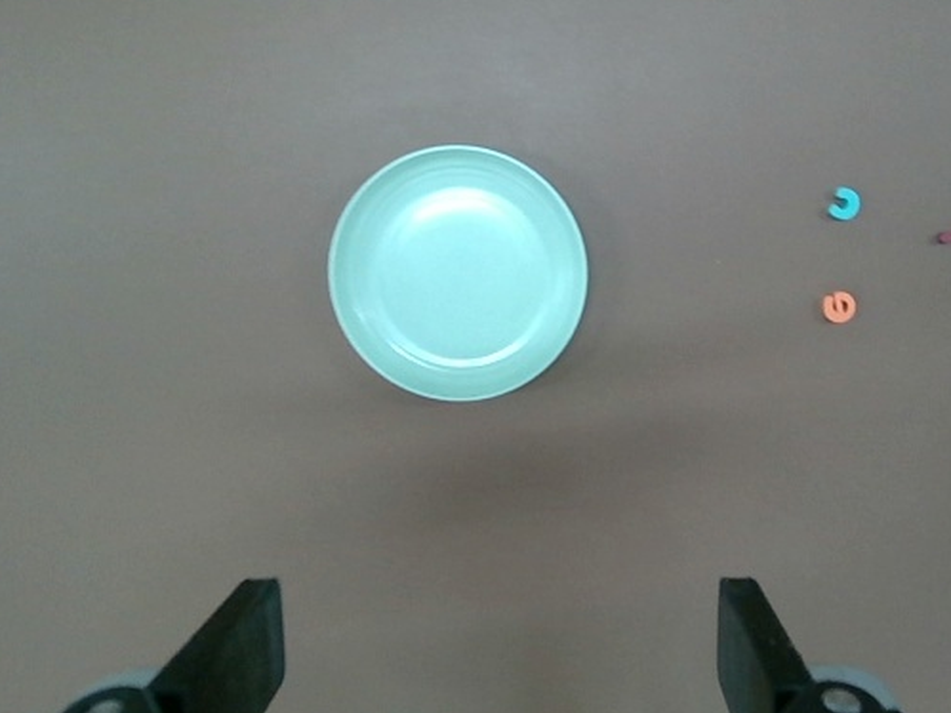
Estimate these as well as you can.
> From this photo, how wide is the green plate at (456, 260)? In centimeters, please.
about 19.8 centimeters
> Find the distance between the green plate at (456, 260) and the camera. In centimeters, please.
about 58.7 centimeters
